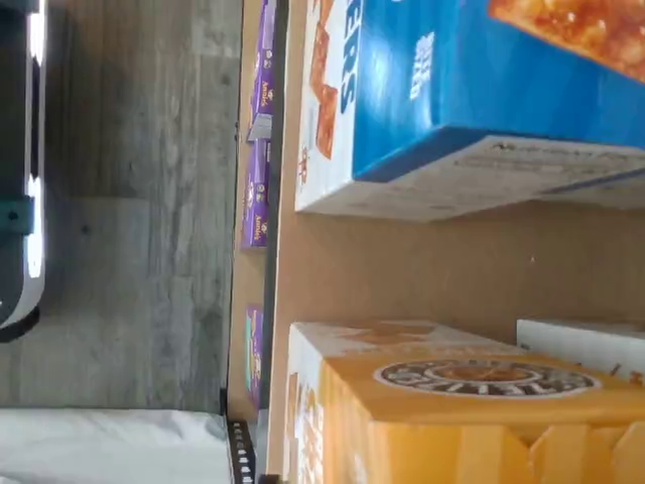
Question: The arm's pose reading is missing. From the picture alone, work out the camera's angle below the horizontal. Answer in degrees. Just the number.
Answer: 80

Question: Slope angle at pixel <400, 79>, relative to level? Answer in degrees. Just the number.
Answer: 88

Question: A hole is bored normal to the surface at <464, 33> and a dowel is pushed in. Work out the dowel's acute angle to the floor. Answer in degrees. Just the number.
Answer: 69

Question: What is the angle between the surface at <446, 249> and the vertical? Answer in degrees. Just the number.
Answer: 90

